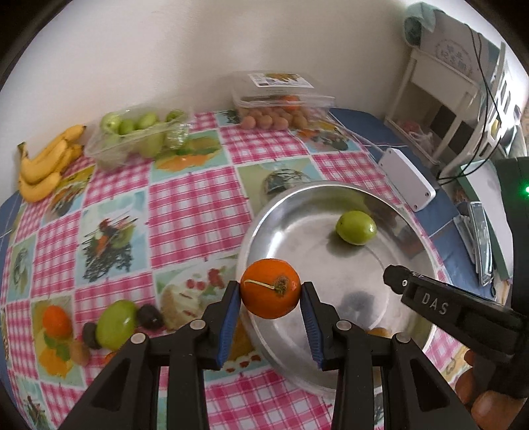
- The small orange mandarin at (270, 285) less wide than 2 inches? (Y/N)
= Y
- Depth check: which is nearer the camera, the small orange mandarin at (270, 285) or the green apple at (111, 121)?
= small orange mandarin
